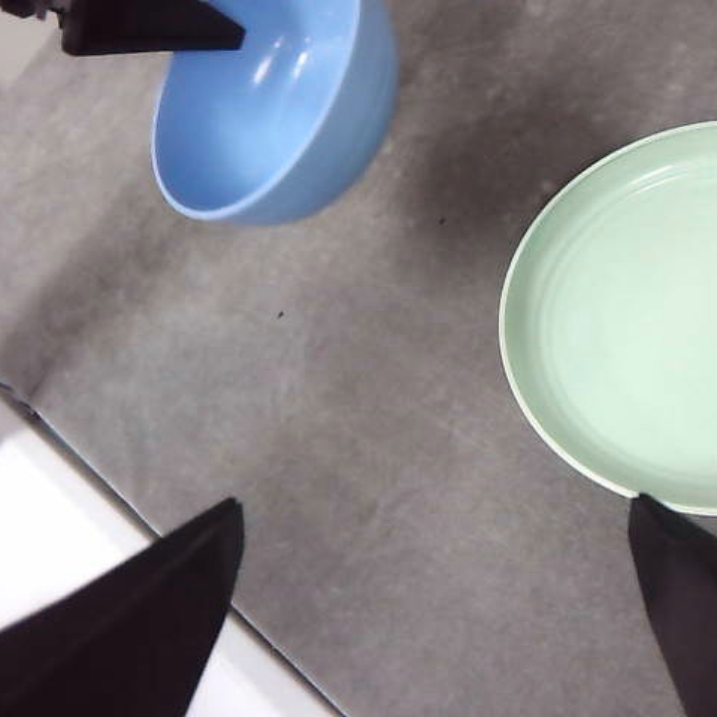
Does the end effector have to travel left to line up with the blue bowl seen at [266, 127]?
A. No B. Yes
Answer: B. Yes
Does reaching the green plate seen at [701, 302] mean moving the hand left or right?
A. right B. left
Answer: A. right
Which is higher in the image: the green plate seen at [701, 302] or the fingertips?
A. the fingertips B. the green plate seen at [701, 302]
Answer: B. the green plate seen at [701, 302]
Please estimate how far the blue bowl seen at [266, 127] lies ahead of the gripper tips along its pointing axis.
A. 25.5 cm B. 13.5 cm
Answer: A. 25.5 cm
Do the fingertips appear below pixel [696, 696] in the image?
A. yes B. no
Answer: B. no
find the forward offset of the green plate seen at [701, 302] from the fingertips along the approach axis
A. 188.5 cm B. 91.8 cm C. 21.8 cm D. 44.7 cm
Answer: C. 21.8 cm
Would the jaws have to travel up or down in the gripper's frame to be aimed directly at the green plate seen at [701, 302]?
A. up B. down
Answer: B. down
